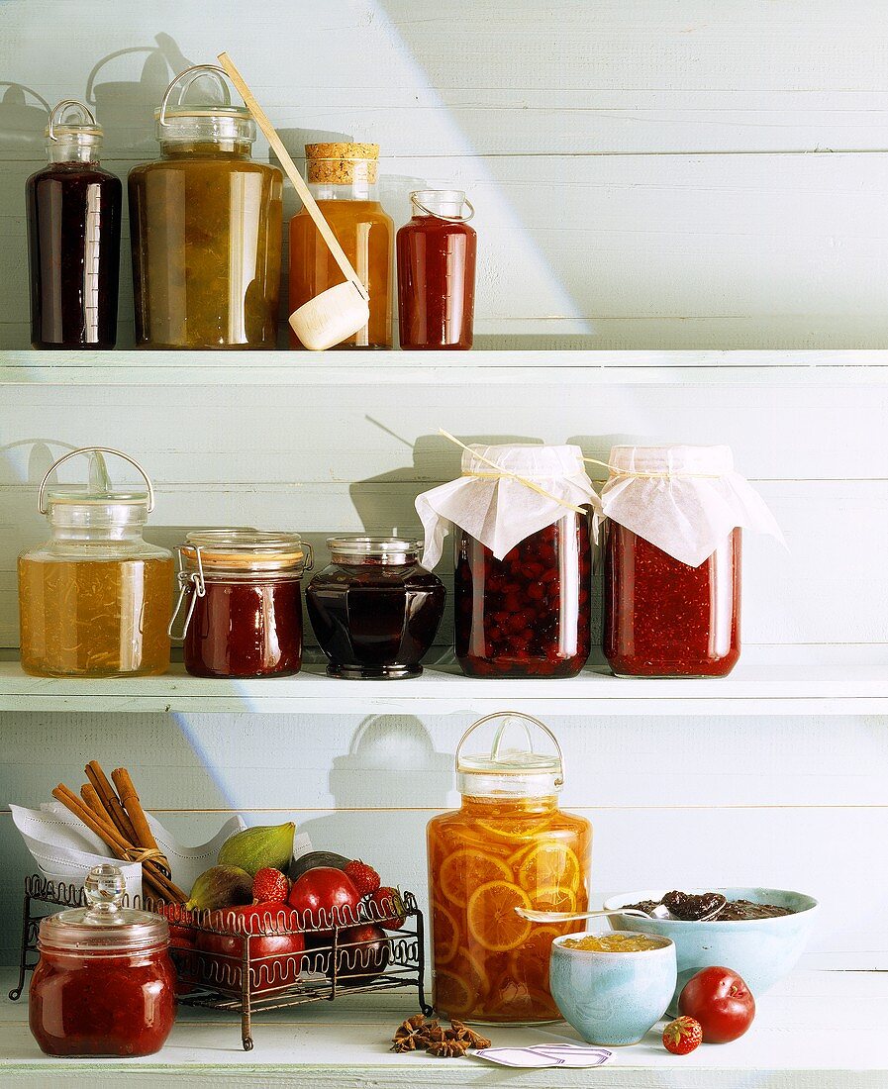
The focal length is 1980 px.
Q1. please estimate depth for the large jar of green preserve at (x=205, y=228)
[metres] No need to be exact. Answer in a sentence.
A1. The camera sees the large jar of green preserve at (x=205, y=228) at a depth of 1.7 m.

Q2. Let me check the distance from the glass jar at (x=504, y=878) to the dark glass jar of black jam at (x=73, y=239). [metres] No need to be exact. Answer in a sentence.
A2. The real-world distance between the glass jar at (x=504, y=878) and the dark glass jar of black jam at (x=73, y=239) is approximately 0.7 m.

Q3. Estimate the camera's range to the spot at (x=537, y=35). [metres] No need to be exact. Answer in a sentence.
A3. The distance from the camera to the spot at (x=537, y=35) is 1.9 m.

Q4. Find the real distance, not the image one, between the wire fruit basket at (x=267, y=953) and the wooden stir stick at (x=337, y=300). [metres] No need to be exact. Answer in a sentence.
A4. The segment joining the wire fruit basket at (x=267, y=953) and the wooden stir stick at (x=337, y=300) has a length of 0.6 m.

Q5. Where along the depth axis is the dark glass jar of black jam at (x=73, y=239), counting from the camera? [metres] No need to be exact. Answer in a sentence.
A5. Along the camera's viewing axis, the dark glass jar of black jam at (x=73, y=239) is 1.8 m out.

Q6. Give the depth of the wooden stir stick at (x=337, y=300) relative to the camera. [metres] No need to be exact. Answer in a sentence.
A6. Looking through the camera, the wooden stir stick at (x=337, y=300) is about 1.7 m away.

